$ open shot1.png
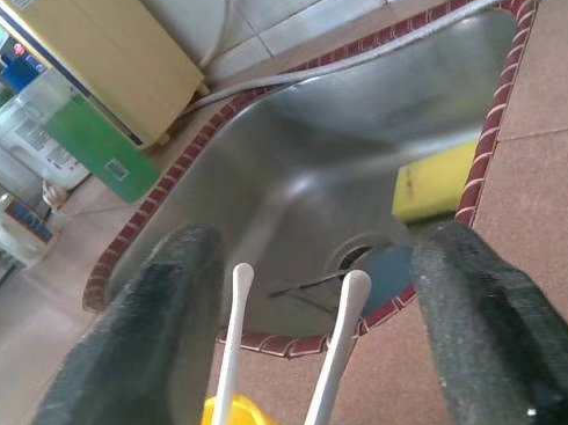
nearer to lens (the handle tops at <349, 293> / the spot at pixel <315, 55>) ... The handle tops at <349, 293>.
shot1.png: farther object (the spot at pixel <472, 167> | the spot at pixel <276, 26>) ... The spot at pixel <276, 26>.
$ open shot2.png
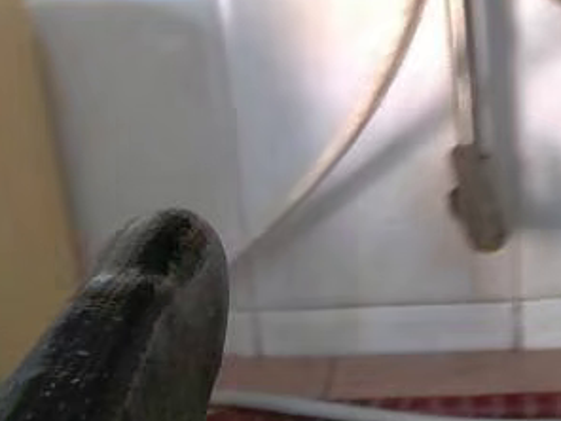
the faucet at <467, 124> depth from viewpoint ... 47 centimetres.
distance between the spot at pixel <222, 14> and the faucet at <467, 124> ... 18 centimetres.
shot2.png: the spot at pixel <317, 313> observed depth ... 56 centimetres.
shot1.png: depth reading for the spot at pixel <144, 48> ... 64 centimetres.
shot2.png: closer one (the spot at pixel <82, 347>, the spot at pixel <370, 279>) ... The spot at pixel <82, 347>.
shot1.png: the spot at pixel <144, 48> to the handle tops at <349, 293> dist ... 61 centimetres.
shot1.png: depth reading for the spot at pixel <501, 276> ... 8 centimetres.
